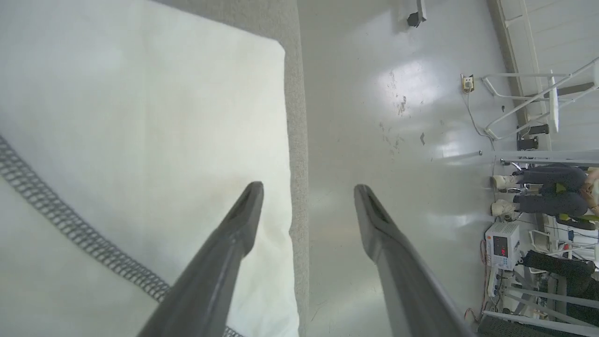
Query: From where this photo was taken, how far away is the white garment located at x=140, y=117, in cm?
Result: Approximately 13.2 centimeters.
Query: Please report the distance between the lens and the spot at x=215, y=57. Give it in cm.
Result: Approximately 16.6 centimeters.
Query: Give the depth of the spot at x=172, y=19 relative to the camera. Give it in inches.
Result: Approximately 5.6 inches.
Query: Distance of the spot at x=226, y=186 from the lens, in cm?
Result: Approximately 17.5 centimeters.
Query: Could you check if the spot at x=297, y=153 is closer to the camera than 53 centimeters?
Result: Yes.
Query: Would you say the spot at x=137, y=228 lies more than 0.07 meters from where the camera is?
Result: Yes.
